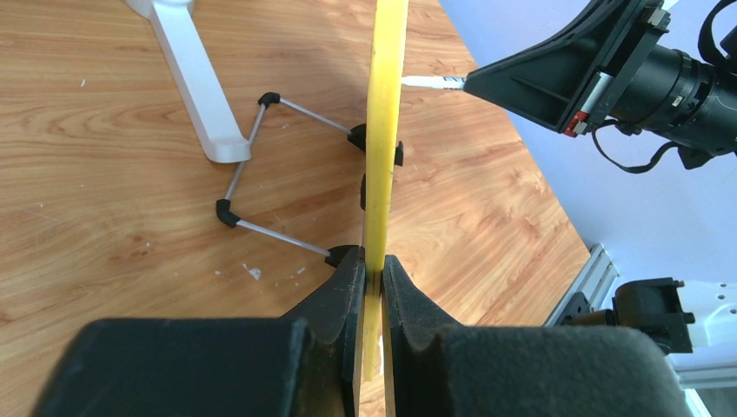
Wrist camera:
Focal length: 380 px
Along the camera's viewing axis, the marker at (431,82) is 30.8 centimeters out.
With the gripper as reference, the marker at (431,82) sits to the right.
